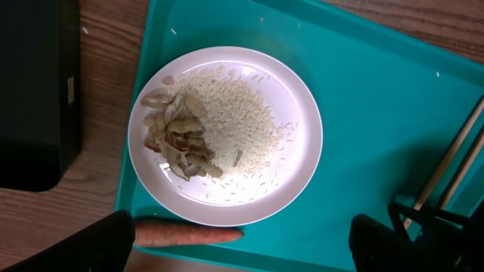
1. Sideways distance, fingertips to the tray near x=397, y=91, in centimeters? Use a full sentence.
Measured sideways from the fingers, the position of the tray near x=397, y=91 is 16.0 centimeters to the right.
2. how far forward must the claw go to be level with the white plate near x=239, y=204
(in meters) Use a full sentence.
Ignoring sideways offset, the white plate near x=239, y=204 is ahead of the fingertips along the tool axis by 0.145 meters.
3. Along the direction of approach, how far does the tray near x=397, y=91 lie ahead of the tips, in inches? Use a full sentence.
The approach depth from the fingertips to the tray near x=397, y=91 is about 6.9 inches.
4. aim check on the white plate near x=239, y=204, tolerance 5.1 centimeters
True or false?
False.
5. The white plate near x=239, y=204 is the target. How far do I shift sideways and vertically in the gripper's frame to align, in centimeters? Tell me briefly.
Move 0.3 centimeters to the left and 11.9 centimeters down.
